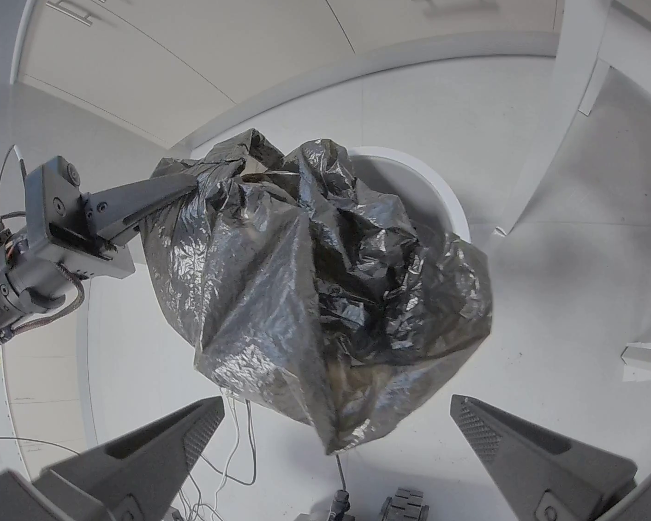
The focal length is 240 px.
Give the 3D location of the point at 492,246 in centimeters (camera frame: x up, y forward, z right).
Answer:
(2.9, 36.0, 28.6)

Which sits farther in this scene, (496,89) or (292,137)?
(292,137)

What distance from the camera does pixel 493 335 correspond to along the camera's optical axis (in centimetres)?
33.2

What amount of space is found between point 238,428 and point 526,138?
950 millimetres

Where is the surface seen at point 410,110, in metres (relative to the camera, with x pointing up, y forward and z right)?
(0.346, 0.488, 0.191)

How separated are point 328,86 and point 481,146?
454mm

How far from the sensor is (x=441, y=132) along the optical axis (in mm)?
445

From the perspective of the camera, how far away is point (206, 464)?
0.567 metres

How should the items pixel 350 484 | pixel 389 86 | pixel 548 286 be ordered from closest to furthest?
pixel 548 286 < pixel 350 484 < pixel 389 86

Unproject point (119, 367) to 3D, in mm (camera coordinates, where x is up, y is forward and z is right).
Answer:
(-544, 976, -1119)

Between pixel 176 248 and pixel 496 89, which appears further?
pixel 496 89

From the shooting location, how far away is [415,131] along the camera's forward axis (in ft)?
1.552

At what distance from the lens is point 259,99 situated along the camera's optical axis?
24.31 inches

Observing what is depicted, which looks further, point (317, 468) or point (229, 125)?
point (229, 125)

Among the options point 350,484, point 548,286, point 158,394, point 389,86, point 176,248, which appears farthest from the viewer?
point 158,394

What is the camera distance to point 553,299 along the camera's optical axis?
29.2 centimetres

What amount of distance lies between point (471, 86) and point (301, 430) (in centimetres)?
86.8

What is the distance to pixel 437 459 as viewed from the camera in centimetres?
31.9

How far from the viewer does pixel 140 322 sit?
2.902 feet

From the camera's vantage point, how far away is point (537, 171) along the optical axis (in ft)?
0.622

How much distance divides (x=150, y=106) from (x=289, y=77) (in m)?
0.447

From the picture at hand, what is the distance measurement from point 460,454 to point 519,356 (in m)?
0.202

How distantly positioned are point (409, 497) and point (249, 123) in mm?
1106
